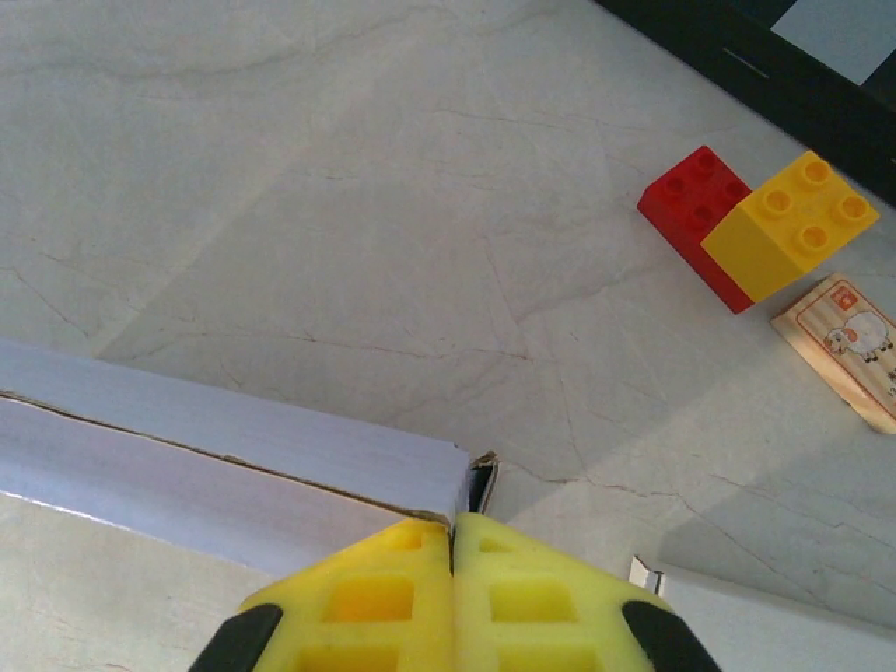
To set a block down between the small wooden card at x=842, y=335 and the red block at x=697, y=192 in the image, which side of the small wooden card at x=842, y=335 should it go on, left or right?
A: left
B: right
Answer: A: left
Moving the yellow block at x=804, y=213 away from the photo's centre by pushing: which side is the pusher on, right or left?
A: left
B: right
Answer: A: left
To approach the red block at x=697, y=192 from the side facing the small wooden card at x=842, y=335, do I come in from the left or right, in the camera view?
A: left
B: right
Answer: B: right
